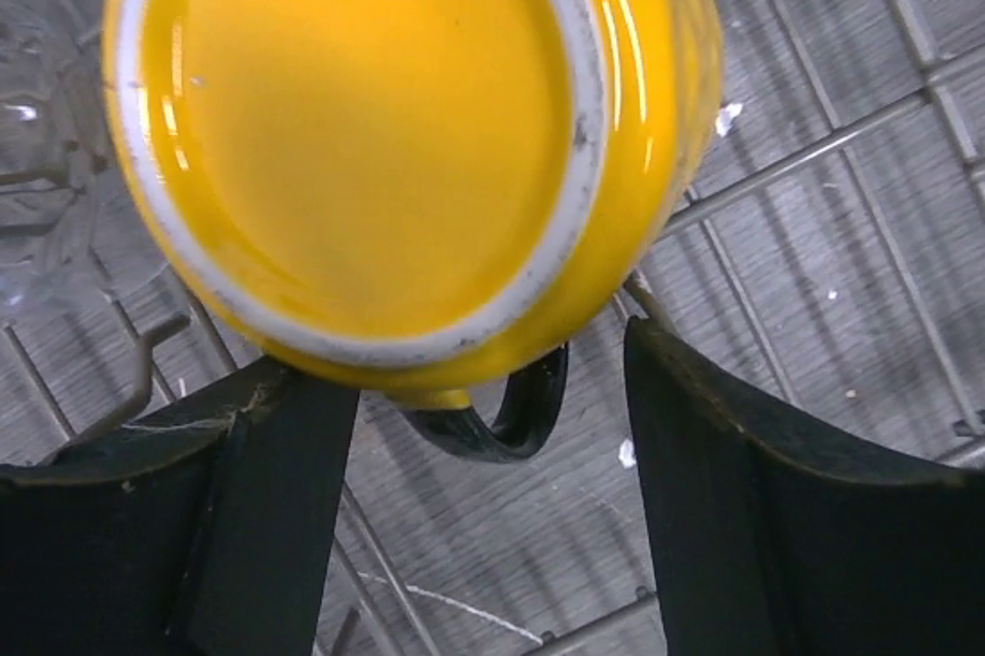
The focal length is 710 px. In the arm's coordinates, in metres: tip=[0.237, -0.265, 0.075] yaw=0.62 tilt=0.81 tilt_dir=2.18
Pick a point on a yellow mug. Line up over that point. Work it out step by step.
Yellow mug: at (414, 47)
Spot straight below the gripper: (493, 328)
Gap right in the picture ≈ -0.010 m
Gap up in the picture ≈ 0.045 m
Picture right, in the arm's axes = (cos(yaw), sin(yaw)) = (cos(0.62), sin(0.62)) = (0.814, 0.581)
Picture up, in the arm's axes = (-sin(yaw), cos(yaw)) = (-0.581, 0.814)
Move = gap right × picture right + gap up × picture up = -0.010 × (0.814, 0.581) + 0.045 × (-0.581, 0.814) = (-0.034, 0.031) m
Goal = tip + move = (0.237, -0.265) + (-0.034, 0.031) = (0.203, -0.234) m
Distance to move = √((-0.034)² + 0.031²) = 0.046 m
Lined up before moving (within 0.02 m)? 0.046 ≥ 0.02, so no
